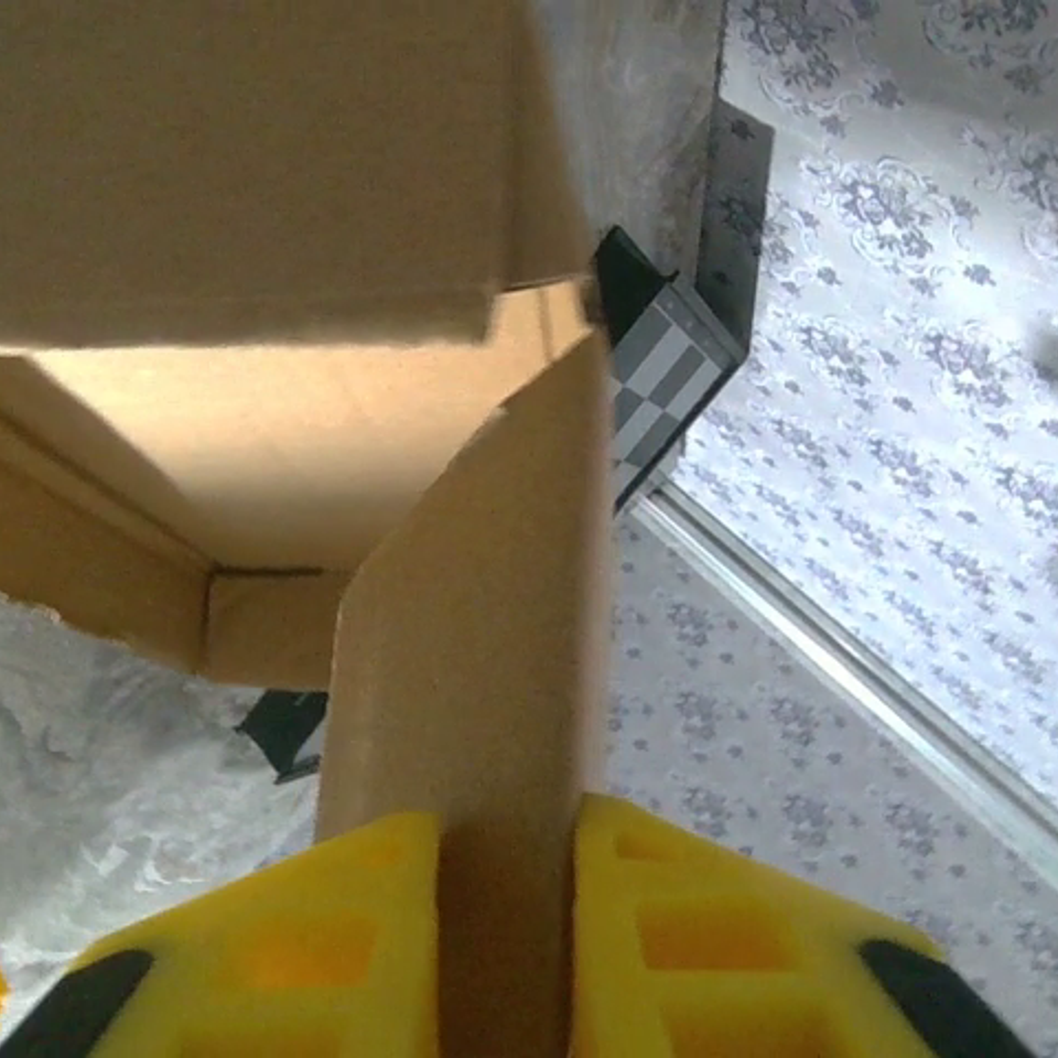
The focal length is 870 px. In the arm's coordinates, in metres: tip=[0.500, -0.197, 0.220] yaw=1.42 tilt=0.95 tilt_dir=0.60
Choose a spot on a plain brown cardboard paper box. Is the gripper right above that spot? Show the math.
Plain brown cardboard paper box: pixel (157, 292)
Spot straight below the gripper: (432, 785)
Offset right in the picture ≈ 0.013 m (measured in the arm's xy plane; from this camera angle, the point appears left of the landing spot)
Offset up in the picture ≈ 0.019 m
Picture right, in the arm's axes = (cos(yaw), sin(yaw)) = (cos(1.42), sin(1.42)) = (0.150, 0.989)
Picture up, in the arm's axes = (-sin(yaw), cos(yaw)) = (-0.989, 0.150)
Move = offset right × picture right + offset up × picture up = 0.013 × (0.150, 0.989) + 0.019 × (-0.989, 0.150) = (-0.017, 0.016) m
Target = tip + move = (0.500, -0.197) + (-0.017, 0.016) = (0.483, -0.181) m
Length of the move = √((-0.017)² + 0.016²) = 0.023 m
Lined up (within 0.02 m)? 0.023 ≥ 0.02, so no
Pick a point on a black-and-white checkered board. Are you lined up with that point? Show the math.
Black-and-white checkered board: pixel (677, 353)
Spot straight below the gripper: (432, 785)
Offset right in the picture ≈ 0.279 m
Offset up in the picture ≈ -0.279 m (measured in the arm's xy plane; from this camera angle, the point appears above the landing spot)
Picture right, in the arm's axes = (cos(yaw), sin(yaw)) = (cos(1.42), sin(1.42)) = (0.150, 0.989)
Picture up, in the arm's axes = (-sin(yaw), cos(yaw)) = (-0.989, 0.150)
Move = offset right × picture right + offset up × picture up = 0.279 × (0.150, 0.989) + (-0.279) × (-0.989, 0.150) = (0.318, 0.234) m
Target = tip + move = (0.500, -0.197) + (0.318, 0.234) = (0.818, 0.037) m
Length of the move = √(0.318² + 0.234²) = 0.395 m
Lined up (within 0.02 m)? 0.395 ≥ 0.02, so no
